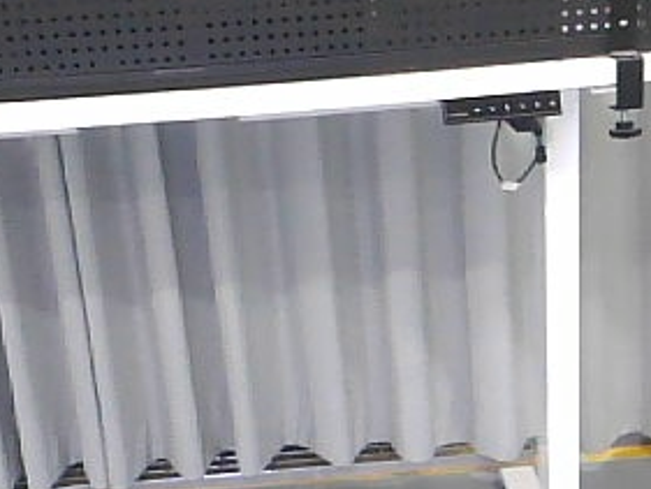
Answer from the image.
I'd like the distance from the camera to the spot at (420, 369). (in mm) around 2107 mm
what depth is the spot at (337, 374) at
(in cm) around 209.8 cm
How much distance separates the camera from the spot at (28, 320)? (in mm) around 2058 mm
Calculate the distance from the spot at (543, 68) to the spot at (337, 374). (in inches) around 38.1 in
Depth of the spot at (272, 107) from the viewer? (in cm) around 124.8 cm
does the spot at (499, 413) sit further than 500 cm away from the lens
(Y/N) N
